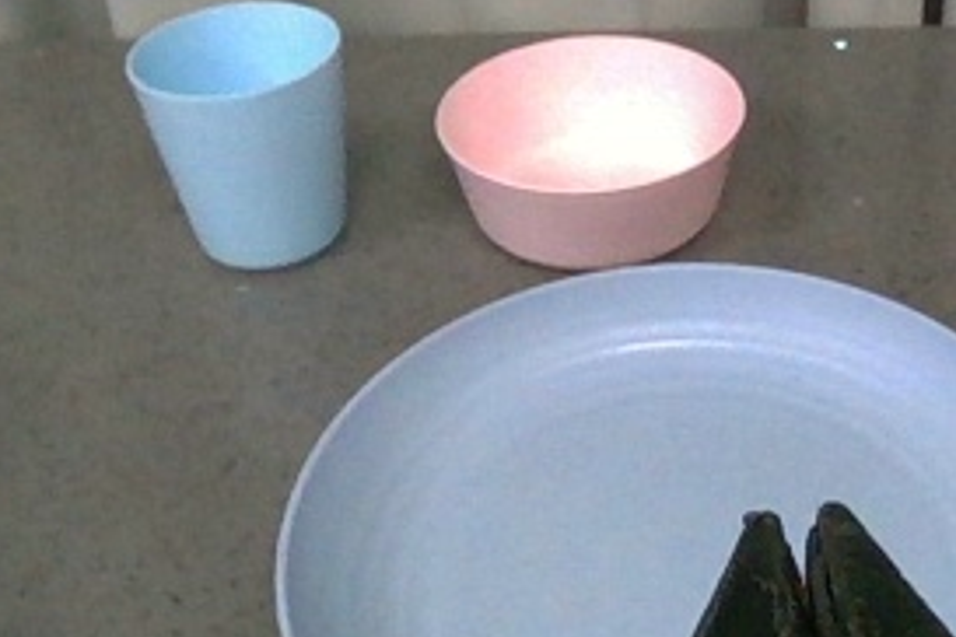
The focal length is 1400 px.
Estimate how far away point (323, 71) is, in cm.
49.1
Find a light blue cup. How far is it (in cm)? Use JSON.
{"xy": [229, 138], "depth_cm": 48.3}
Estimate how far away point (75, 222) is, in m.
0.56
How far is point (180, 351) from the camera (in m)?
0.49
